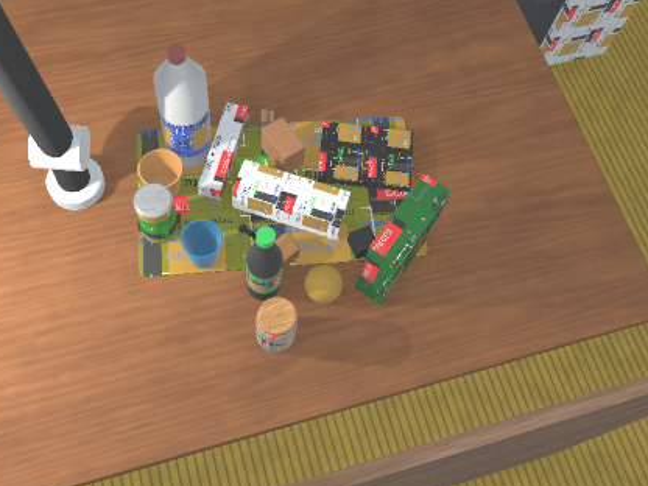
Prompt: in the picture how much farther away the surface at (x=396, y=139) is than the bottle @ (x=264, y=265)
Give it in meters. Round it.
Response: It's 0.3 m farther away.

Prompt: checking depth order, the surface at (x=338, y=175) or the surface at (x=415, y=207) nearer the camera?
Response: The surface at (x=415, y=207) is closer.

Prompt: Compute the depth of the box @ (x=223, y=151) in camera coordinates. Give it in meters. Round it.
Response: 1.5 m from the camera.

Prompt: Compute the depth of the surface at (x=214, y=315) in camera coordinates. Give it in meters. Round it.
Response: Roughly 1.4 m from the viewpoint.

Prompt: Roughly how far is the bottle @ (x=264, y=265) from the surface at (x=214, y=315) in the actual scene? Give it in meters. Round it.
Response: I'd say 0.2 m.

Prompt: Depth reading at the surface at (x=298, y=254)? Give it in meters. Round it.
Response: It's about 1.4 m away.

